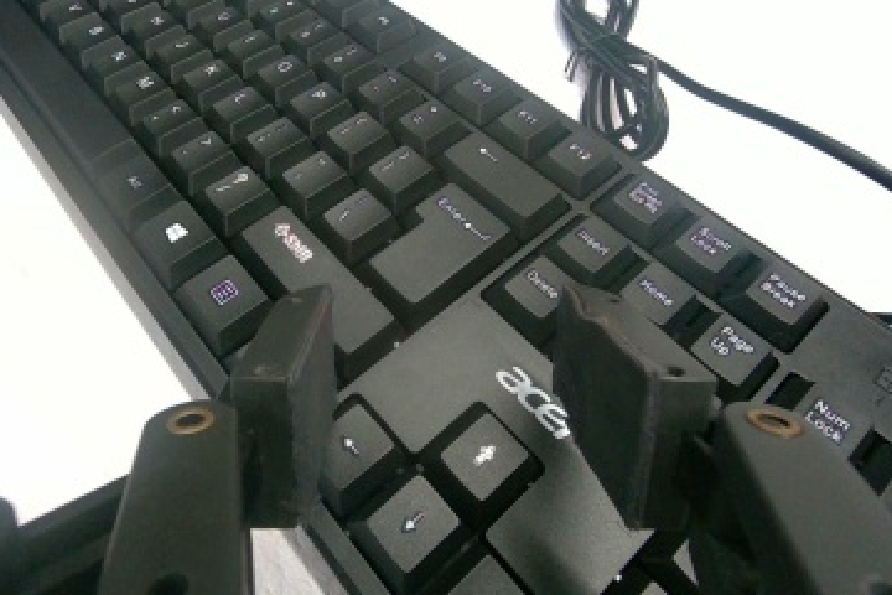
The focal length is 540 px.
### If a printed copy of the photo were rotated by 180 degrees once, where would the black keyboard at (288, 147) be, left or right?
right

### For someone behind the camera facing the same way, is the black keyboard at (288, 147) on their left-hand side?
yes

